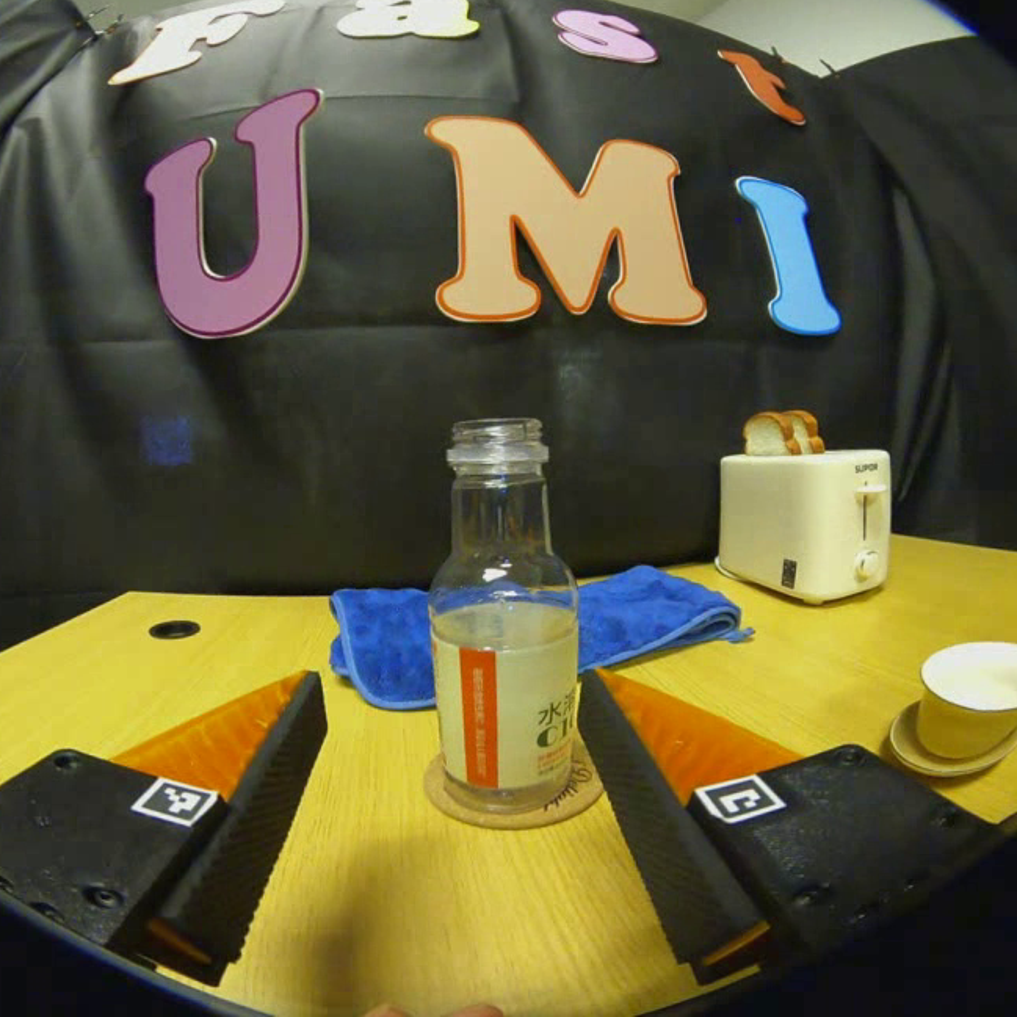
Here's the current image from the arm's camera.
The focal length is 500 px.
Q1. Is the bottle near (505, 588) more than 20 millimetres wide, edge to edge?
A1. Yes

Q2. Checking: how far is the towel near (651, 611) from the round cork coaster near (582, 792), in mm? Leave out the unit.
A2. 202

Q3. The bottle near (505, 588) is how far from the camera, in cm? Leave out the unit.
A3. 16.0

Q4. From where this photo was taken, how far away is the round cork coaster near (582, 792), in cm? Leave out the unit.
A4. 17.2

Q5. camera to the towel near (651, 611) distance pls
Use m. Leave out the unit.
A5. 0.347

